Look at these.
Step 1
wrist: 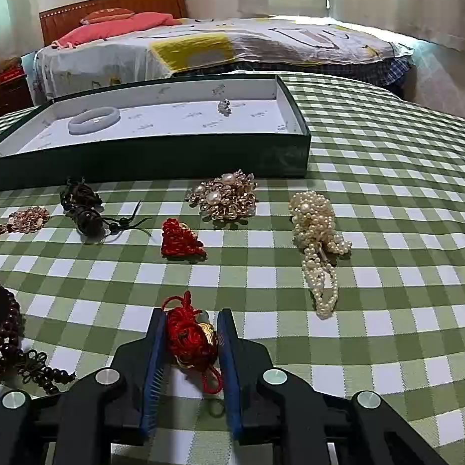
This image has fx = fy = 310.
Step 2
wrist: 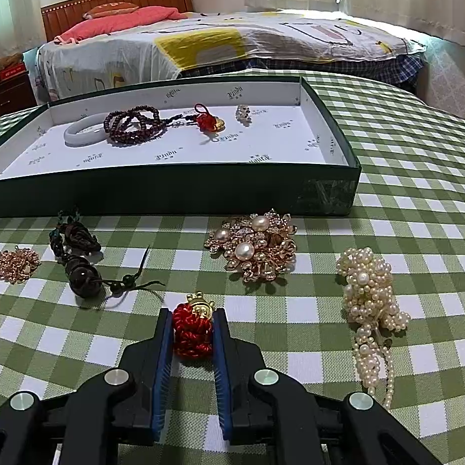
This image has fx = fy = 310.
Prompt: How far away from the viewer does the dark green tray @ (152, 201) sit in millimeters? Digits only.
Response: 187

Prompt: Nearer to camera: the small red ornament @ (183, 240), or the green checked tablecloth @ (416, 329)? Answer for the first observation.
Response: green checked tablecloth

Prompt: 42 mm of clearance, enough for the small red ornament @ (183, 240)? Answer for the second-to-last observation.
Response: yep

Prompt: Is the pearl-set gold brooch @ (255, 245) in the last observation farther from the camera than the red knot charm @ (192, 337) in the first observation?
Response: yep

